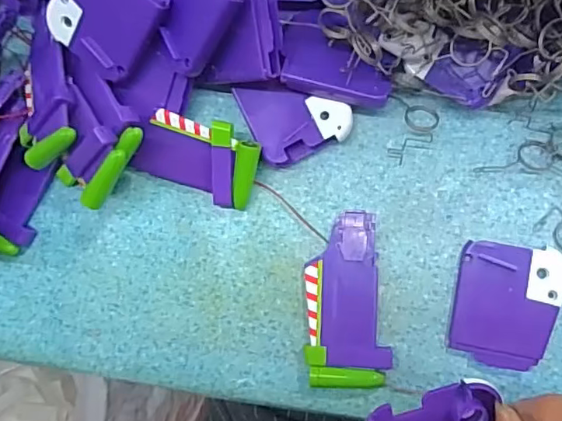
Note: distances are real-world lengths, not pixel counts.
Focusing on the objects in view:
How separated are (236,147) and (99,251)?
0.10 meters

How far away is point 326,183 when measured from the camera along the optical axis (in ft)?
0.98

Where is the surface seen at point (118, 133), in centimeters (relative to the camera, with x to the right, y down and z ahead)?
(-8.3, -4.0, 29.0)

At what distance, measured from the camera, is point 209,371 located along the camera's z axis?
0.30m

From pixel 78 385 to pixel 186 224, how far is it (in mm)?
464

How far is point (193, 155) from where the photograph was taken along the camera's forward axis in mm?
300

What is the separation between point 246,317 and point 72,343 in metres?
0.10

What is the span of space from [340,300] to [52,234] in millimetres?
173

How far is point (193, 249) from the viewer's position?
1.019 feet

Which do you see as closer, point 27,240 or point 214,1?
point 214,1

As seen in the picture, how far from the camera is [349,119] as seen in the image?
0.934ft

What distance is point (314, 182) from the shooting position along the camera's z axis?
0.30 meters

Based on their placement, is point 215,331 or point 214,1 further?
point 215,331

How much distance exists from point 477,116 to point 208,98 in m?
0.15

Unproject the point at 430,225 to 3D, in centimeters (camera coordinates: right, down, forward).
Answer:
(8.0, 0.8, 28.6)

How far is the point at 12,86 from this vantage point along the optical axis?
319mm

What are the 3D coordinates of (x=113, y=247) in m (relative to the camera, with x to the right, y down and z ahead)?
(-0.094, 0.021, 0.321)

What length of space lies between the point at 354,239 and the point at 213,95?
0.380ft

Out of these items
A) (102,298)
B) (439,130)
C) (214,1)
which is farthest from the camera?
(102,298)

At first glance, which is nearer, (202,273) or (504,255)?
(504,255)

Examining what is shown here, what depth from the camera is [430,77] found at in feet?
0.90

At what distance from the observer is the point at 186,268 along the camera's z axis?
0.31m

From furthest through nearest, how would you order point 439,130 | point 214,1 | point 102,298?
point 102,298 > point 439,130 > point 214,1
